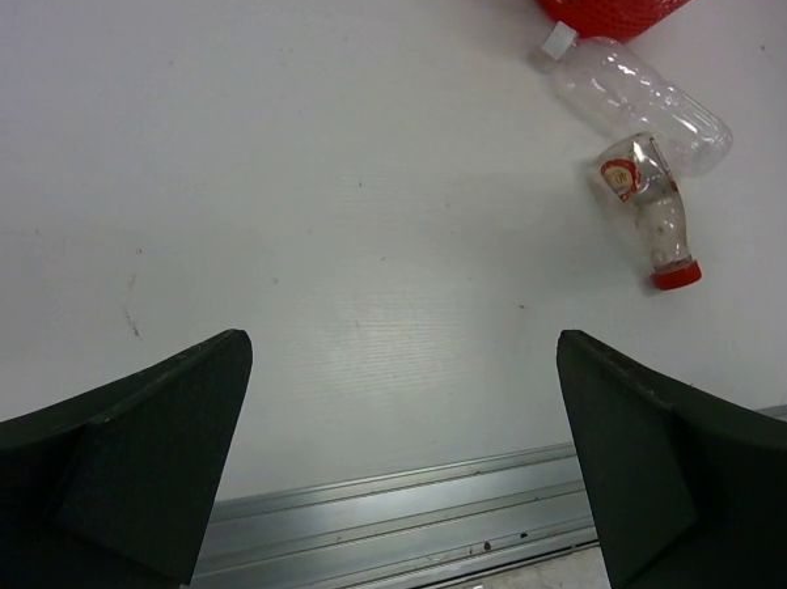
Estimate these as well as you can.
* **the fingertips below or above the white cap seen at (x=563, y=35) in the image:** below
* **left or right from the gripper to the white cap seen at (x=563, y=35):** right
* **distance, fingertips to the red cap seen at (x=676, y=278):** 39.0 centimetres
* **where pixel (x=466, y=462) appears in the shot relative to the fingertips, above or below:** below
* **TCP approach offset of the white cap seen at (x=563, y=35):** 40.6 centimetres
